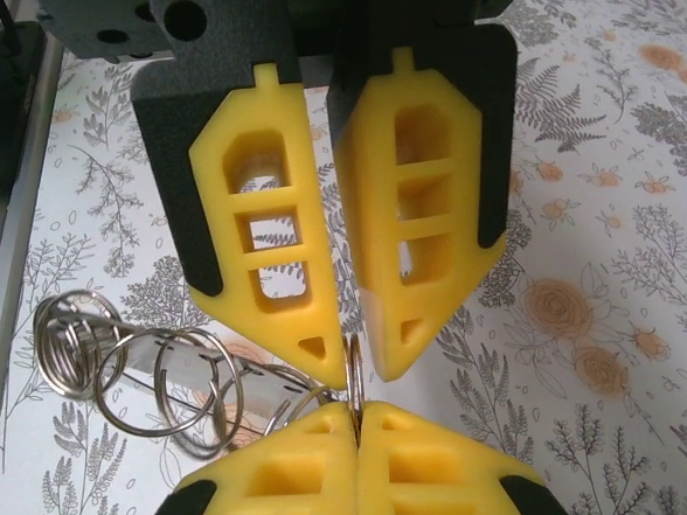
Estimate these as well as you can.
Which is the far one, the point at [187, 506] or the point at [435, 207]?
The point at [435, 207].
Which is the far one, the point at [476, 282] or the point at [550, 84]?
The point at [550, 84].
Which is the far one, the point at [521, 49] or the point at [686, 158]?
The point at [521, 49].
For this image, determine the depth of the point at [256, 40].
It's about 7.2 cm away.
